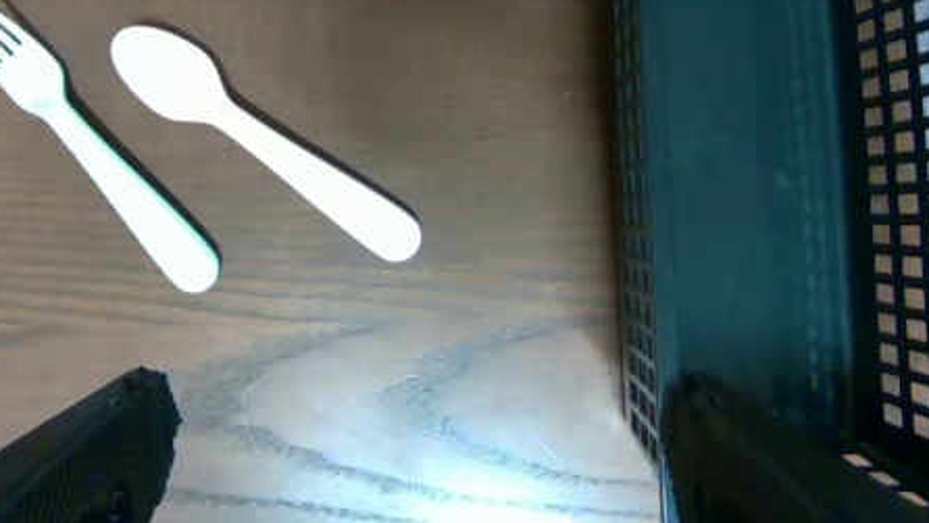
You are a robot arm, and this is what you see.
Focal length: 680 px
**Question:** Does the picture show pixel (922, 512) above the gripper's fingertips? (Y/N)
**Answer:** N

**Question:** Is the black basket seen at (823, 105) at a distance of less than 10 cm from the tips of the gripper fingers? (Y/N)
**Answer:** N

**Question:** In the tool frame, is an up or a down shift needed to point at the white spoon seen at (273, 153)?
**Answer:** down

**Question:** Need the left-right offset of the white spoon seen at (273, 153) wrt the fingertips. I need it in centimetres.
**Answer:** 6.1 cm to the left

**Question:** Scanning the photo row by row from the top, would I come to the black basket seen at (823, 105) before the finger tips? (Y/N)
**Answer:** Y

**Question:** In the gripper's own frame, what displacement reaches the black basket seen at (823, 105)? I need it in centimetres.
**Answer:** 18.5 cm to the right / 3.5 cm down / 21.3 cm forward

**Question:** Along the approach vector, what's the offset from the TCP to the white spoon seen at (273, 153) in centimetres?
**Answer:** around 20.4 cm

